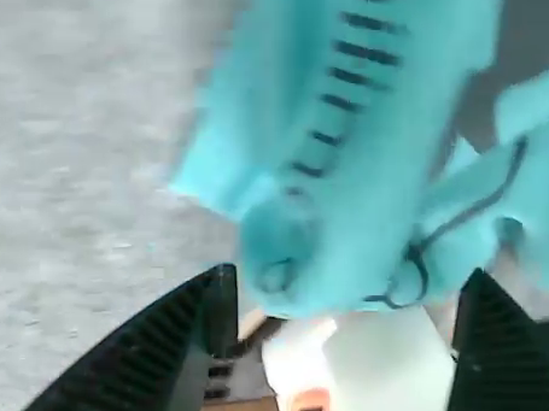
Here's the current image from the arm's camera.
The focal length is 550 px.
| the point at x=47, y=7 distance from viewpoint (inches) | 5.2 |
| the point at x=19, y=75 z distance from camera (inches) | 5.5 |
| the point at x=134, y=381 camera distance (inches) | 3.6 |
